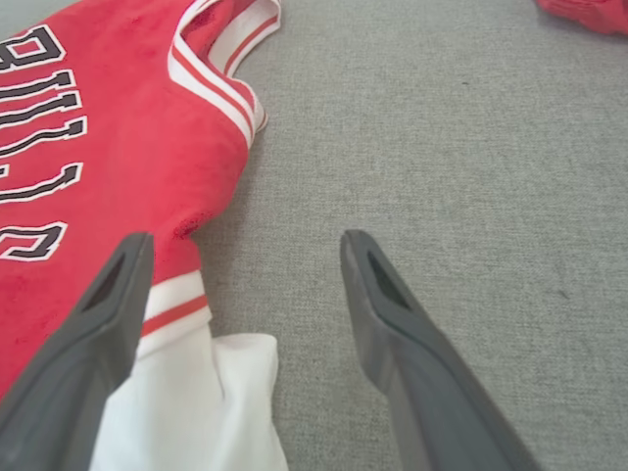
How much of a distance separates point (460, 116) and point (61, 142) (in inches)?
7.38

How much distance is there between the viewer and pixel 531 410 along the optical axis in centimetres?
15.2

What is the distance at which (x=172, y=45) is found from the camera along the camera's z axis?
0.202 metres

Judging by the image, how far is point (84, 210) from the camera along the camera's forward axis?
192mm

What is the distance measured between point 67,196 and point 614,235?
215mm

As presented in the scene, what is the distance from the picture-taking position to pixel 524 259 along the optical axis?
178mm

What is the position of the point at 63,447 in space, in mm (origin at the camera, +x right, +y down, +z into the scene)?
(-33, 28, 63)

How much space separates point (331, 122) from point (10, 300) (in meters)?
0.151

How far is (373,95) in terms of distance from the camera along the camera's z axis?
0.764 feet

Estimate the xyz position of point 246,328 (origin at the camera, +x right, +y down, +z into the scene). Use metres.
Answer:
(-0.023, 0.032, 0.169)

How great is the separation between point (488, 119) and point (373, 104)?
0.051m

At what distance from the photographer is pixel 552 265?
0.177m

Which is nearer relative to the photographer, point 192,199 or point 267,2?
point 192,199

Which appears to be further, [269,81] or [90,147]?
[269,81]

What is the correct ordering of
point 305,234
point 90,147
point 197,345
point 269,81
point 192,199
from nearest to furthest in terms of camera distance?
point 197,345 → point 192,199 → point 305,234 → point 90,147 → point 269,81

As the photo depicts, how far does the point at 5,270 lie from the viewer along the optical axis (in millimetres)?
169

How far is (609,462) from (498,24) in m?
0.217

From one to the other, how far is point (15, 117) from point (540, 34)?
0.906ft

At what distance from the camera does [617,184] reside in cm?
19.5

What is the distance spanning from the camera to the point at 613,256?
0.582 ft

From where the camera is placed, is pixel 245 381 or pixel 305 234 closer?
pixel 245 381

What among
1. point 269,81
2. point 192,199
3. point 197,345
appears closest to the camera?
point 197,345

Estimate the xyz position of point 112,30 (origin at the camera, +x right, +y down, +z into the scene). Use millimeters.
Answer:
(-107, -109, 241)
